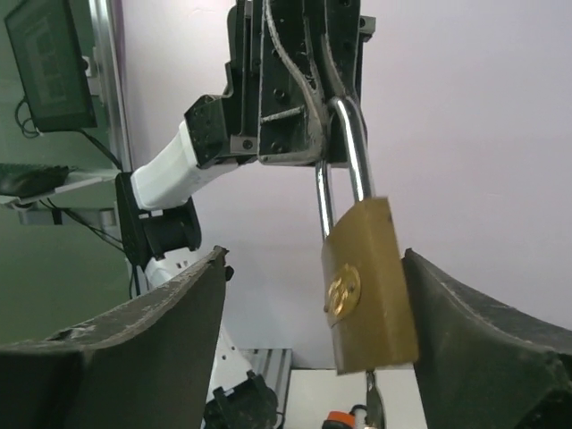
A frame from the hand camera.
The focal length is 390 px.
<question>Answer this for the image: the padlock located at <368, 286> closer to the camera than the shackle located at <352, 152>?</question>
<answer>Yes</answer>
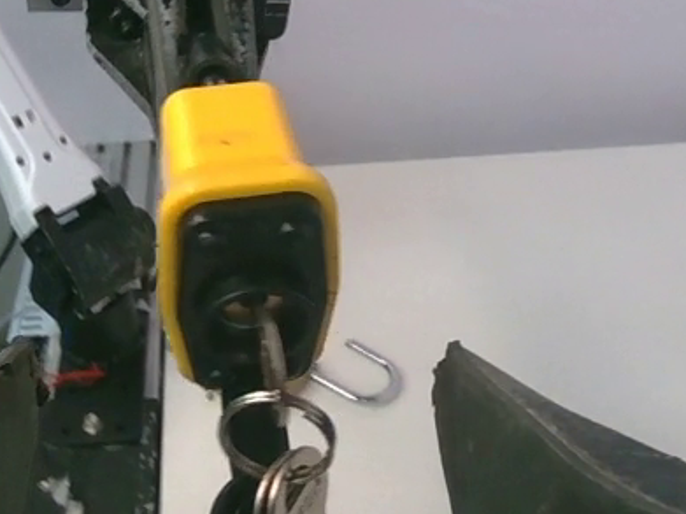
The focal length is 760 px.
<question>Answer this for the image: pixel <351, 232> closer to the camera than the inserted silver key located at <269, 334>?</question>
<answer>No</answer>
